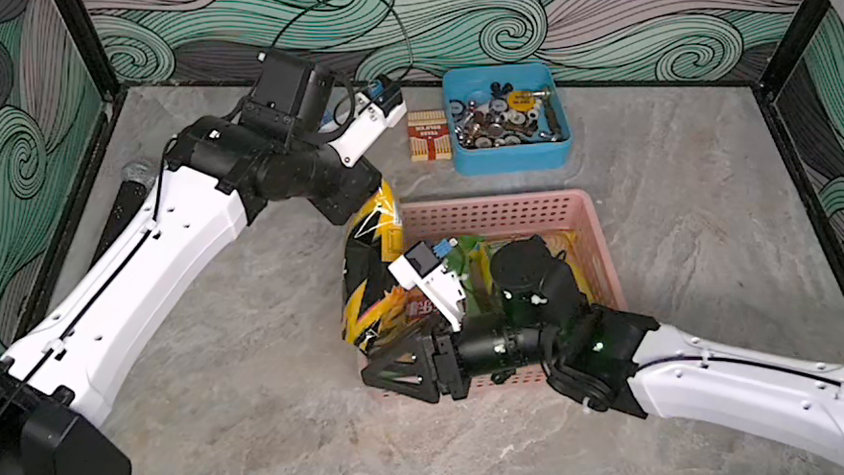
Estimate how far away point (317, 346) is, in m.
0.927
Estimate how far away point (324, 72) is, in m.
0.615
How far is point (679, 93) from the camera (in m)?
1.231
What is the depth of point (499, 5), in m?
1.159
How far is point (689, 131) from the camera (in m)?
1.177
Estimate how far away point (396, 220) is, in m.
0.781
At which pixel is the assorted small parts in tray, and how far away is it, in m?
(508, 118), 1.173 m
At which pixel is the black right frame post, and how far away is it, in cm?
(798, 20), 115.6 cm
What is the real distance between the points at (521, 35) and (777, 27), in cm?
43.0
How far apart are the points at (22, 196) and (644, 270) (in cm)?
90.5
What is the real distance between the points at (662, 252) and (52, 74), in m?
0.975
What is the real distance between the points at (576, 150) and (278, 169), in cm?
70.0
